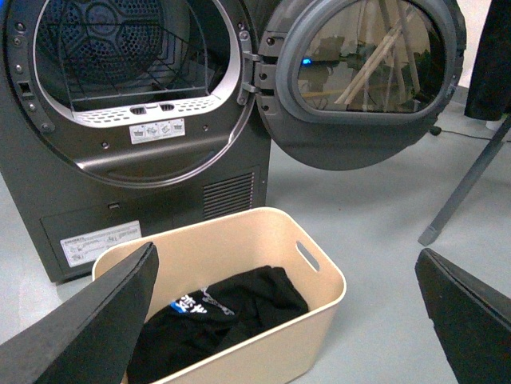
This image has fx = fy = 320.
(1) Current distance from fingertips to the hamper near (315, 316)?
Solution: about 37.4 cm
